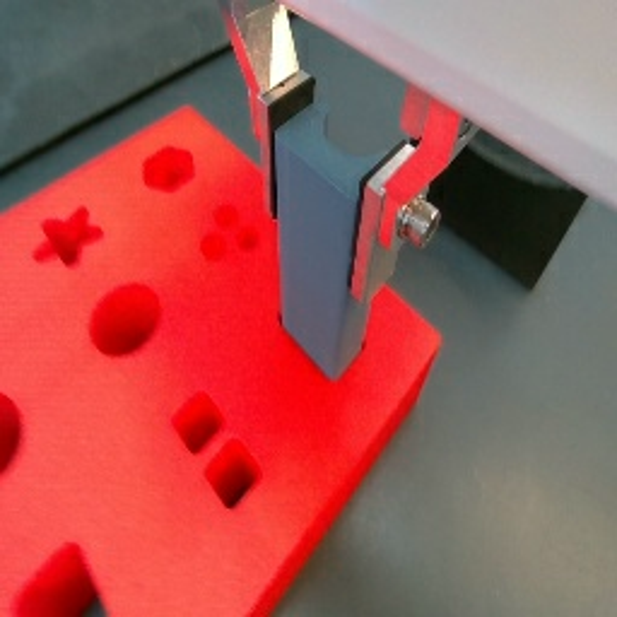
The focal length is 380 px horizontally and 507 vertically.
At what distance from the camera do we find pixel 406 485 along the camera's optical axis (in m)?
0.205

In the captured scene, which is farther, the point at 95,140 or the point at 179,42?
the point at 179,42

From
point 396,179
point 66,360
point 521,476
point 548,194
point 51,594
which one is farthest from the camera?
point 548,194

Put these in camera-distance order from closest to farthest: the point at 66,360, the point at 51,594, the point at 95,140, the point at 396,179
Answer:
1. the point at 396,179
2. the point at 51,594
3. the point at 66,360
4. the point at 95,140

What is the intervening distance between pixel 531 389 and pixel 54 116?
418 millimetres

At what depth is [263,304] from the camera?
7.85 inches

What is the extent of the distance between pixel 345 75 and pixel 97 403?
0.355m

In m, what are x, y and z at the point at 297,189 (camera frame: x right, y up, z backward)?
(-0.001, 0.031, -0.129)

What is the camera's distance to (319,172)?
0.387ft

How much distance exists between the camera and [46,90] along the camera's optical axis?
0.335m

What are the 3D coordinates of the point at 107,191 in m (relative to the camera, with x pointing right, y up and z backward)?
(-0.124, 0.057, -0.239)

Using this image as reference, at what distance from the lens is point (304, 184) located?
4.91 inches

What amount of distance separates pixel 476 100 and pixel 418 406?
0.178 m

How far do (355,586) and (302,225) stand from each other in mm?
135

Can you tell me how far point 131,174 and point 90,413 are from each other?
130 millimetres

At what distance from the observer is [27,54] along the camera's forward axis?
1.071 ft

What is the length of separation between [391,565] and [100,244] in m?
0.206

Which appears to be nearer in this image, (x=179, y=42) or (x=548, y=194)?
(x=548, y=194)

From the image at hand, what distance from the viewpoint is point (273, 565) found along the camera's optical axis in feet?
0.466

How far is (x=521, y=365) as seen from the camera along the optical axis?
24.1 cm

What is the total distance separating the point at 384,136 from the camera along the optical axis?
0.358 m

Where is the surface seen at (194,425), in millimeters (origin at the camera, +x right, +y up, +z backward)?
(-52, -42, -183)

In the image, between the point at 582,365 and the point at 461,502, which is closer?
the point at 461,502
